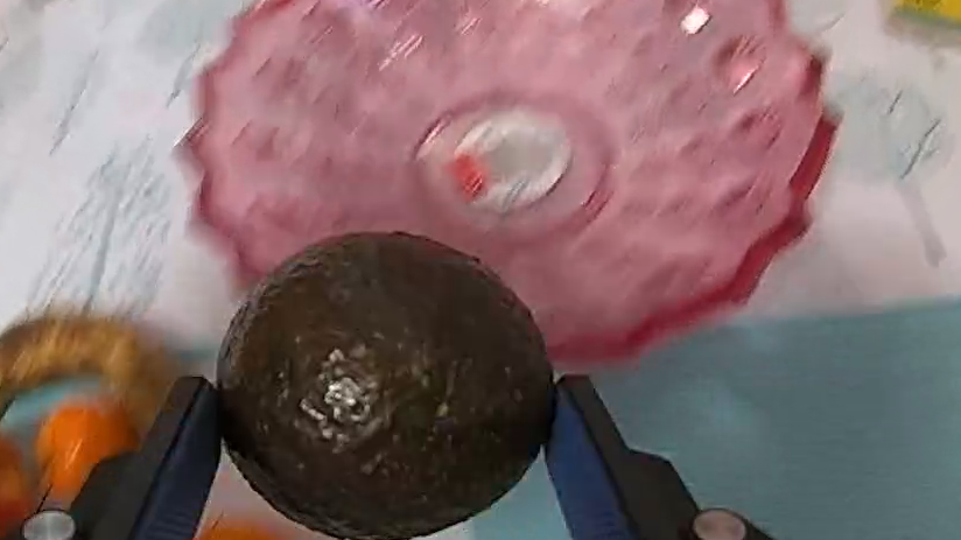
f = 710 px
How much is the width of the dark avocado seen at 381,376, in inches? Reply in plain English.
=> The breadth of the dark avocado seen at 381,376 is about 2.1 inches.
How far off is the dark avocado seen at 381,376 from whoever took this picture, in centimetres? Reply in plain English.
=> Along the camera's viewing axis, the dark avocado seen at 381,376 is 10.2 centimetres out.
